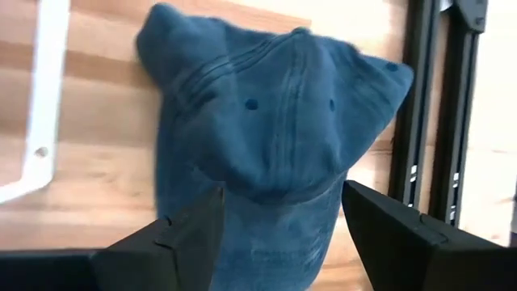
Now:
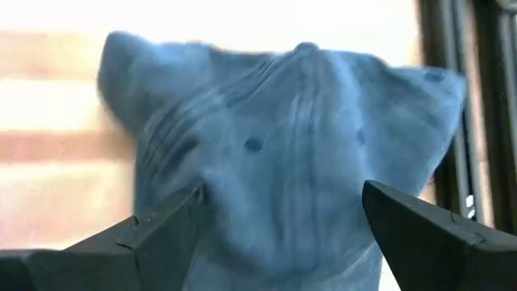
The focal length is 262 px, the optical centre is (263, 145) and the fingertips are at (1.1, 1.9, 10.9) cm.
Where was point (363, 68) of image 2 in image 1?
[340, 54]
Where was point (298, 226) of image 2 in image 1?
[280, 160]
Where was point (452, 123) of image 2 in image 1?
[399, 101]
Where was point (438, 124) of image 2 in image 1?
[388, 101]
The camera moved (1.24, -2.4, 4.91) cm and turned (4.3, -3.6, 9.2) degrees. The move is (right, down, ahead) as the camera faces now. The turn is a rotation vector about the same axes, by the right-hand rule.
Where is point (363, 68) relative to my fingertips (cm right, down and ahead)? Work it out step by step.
In image 1: (340, 54)
Lens distortion: too large to triangulate
Depth by eye: about 14.7 cm
Right of the camera = (x - centre x) * depth / focal length = (363 - 263) * 14.7 / 262 = 5.6 cm
Down from the camera = (y - centre y) * depth / focal length = (68 - 145) * 14.7 / 262 = -4.3 cm
From the fingertips = (right, down, depth) - fingertips = (5.6, -4.3, 14.7) - (1.1, 1.9, 10.9) = (4.5, -6.2, 3.8) cm
Between the fingers? no
